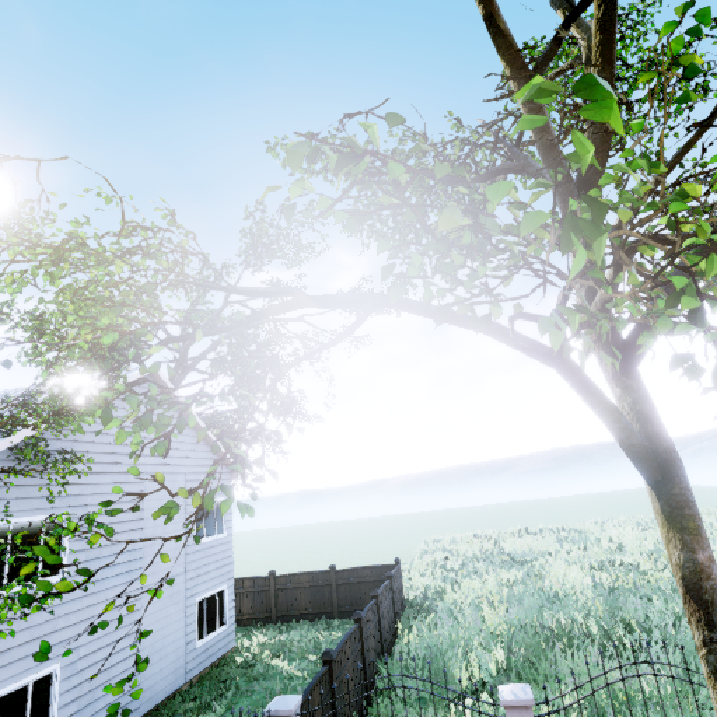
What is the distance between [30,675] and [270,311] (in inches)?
359

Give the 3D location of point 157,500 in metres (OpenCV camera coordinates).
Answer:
(-5.90, 4.20, 13.51)

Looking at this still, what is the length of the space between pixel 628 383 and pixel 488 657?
9.97m

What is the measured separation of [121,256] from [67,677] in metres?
9.20

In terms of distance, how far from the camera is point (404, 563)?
95.0 feet

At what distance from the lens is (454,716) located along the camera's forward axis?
946 cm

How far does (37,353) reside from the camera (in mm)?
30149

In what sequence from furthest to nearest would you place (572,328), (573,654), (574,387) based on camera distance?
(573,654) → (574,387) → (572,328)

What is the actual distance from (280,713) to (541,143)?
28.9ft

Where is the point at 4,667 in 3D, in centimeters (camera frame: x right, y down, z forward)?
(-660, 578, 869)

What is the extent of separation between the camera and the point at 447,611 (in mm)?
16299

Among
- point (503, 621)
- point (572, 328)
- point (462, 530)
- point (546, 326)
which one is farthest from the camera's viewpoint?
point (462, 530)

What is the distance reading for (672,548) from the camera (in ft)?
17.6

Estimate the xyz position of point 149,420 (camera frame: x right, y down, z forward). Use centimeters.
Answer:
(-176, 53, 387)

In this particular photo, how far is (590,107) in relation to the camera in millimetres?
1194

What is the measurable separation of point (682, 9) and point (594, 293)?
4.27m

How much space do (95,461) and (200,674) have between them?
7894mm

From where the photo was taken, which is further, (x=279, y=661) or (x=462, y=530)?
(x=462, y=530)

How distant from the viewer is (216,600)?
15.7 metres

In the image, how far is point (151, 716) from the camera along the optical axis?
11783 mm

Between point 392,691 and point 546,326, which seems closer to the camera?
point 546,326

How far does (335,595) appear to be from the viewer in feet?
61.0

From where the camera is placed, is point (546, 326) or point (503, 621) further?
point (503, 621)
